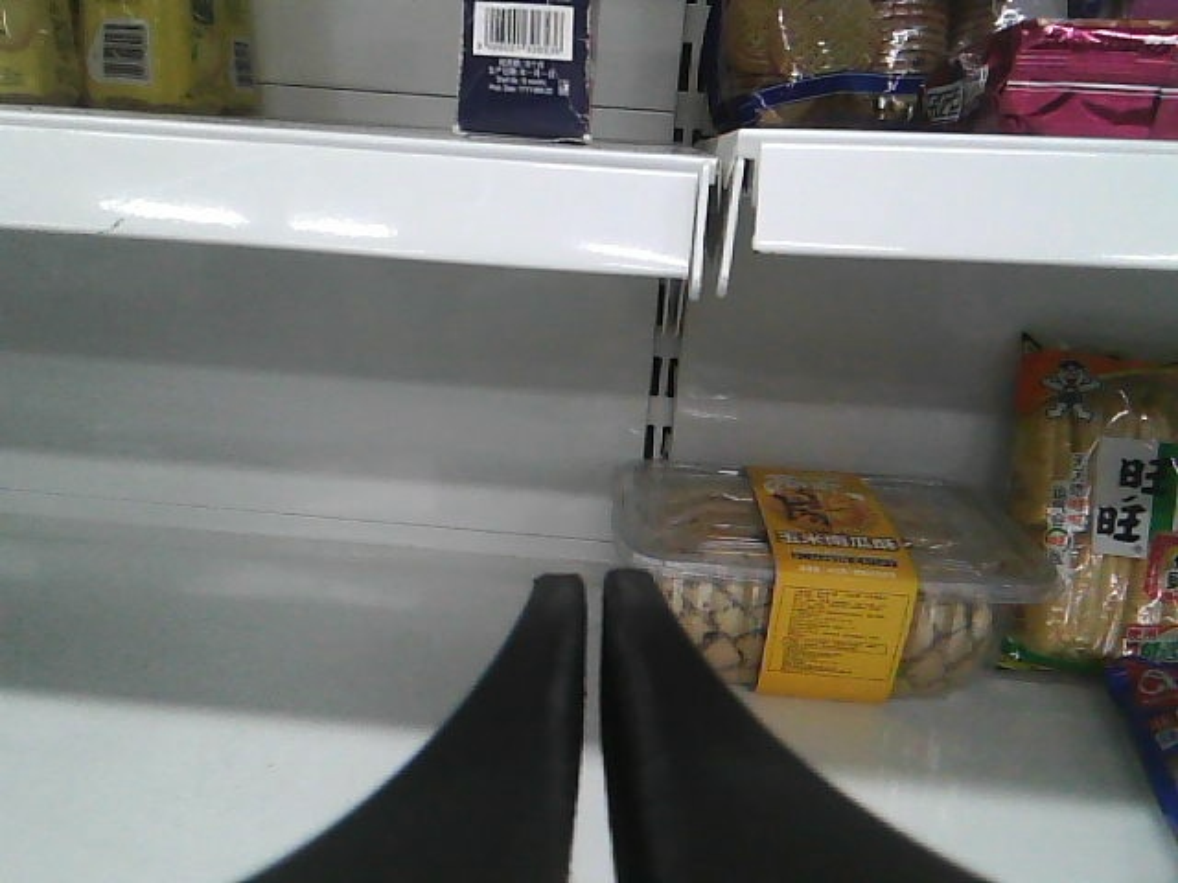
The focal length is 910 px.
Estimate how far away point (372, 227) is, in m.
0.25
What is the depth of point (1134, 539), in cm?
54.0
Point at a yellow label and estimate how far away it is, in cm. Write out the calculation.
Pixel: (843, 589)
Opposite edges: (775, 585), (916, 579)
Size in pixels = √((916 − 775)² + (585 − 579)²) = 141 px
True size ≈ 7.1 cm
Distance = focal length × true size / size in pixels = 910 × 7.1 / 141 = 45.8 cm
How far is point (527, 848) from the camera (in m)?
0.06
